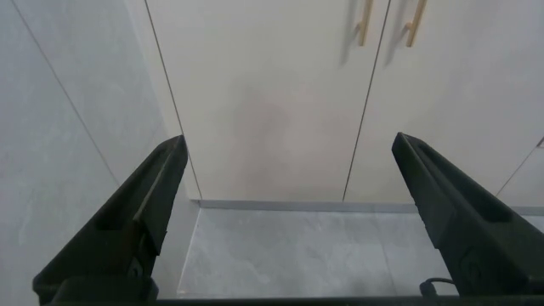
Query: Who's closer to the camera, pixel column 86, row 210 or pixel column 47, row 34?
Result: pixel column 47, row 34
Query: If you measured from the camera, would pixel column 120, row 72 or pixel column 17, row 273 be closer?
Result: pixel column 17, row 273
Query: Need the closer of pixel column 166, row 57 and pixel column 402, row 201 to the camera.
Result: pixel column 166, row 57
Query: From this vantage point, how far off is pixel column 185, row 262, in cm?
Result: 77.3 cm
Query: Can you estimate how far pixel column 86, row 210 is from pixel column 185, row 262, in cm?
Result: 43.1 cm
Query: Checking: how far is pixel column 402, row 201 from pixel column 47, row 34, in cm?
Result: 77.5 cm
